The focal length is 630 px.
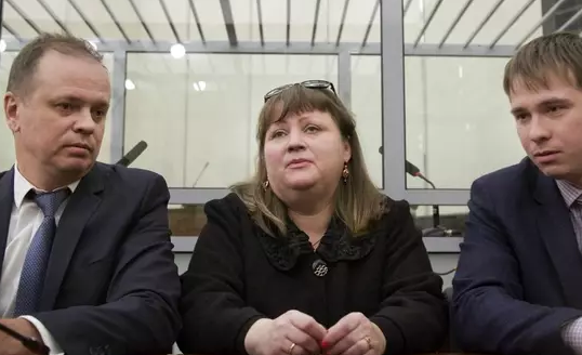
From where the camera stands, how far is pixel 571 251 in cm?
141

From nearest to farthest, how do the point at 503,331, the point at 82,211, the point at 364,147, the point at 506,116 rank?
1. the point at 503,331
2. the point at 82,211
3. the point at 364,147
4. the point at 506,116

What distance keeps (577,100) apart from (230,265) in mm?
897

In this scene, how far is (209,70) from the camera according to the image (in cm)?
332

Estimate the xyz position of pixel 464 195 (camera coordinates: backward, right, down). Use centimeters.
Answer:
(-276, 76, 8)

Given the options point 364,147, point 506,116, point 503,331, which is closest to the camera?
point 503,331

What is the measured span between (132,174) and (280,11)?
2.00 meters

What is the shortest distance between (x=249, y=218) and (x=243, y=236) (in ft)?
0.19

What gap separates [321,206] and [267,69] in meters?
1.75

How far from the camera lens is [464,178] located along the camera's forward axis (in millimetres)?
2869

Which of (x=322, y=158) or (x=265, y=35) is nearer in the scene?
(x=322, y=158)

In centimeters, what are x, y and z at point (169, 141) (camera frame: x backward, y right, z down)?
(-323, -62, -18)

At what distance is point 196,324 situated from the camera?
4.63ft

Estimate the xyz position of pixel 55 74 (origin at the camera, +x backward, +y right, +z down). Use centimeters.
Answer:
(-150, -55, -24)

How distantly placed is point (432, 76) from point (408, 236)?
1539 millimetres

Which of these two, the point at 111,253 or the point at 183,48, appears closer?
the point at 111,253

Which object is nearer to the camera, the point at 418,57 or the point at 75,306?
the point at 75,306

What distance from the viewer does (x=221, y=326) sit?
1.35 m

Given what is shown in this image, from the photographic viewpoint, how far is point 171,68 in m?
3.29

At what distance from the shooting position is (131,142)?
3.13 m

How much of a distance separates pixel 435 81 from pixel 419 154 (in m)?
0.40

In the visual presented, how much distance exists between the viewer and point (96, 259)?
144 cm

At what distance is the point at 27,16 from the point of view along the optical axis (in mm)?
3028
